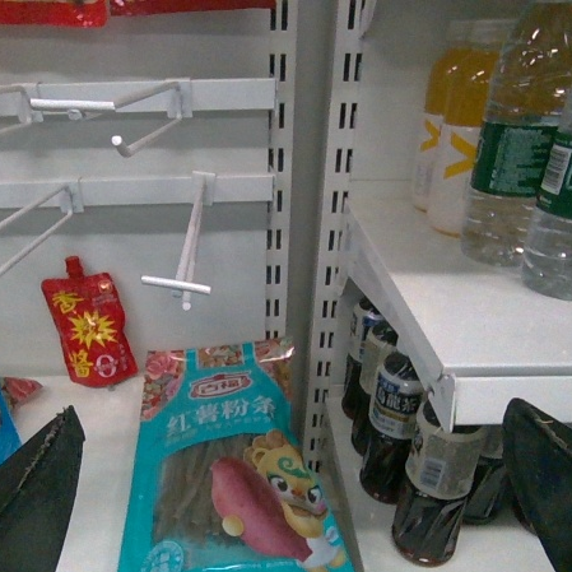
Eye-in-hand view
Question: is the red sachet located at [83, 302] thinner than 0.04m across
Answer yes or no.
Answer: No

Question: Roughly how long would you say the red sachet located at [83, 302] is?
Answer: 0.178m

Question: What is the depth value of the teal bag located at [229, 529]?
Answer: 0.437m

